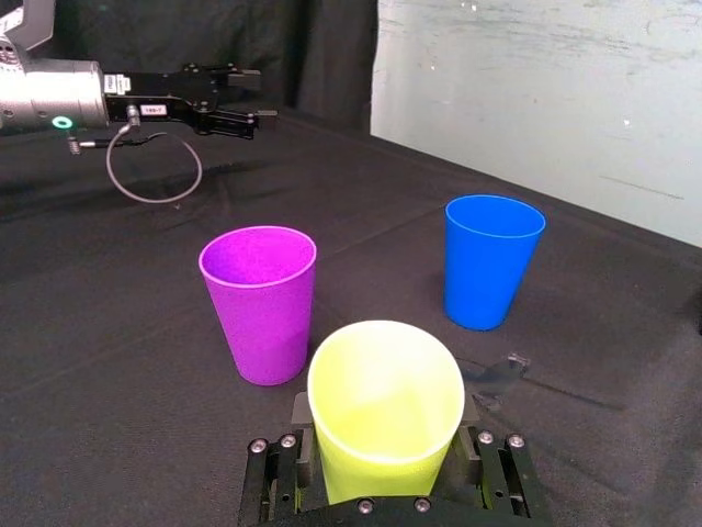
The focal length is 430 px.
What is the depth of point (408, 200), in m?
0.495
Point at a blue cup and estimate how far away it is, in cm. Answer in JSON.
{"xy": [494, 219], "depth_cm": 31.4}
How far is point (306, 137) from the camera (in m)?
0.687
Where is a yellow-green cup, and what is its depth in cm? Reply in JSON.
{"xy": [386, 392], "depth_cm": 18.4}
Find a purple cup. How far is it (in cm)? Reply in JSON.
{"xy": [257, 269], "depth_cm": 27.1}
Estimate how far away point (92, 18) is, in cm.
69.8
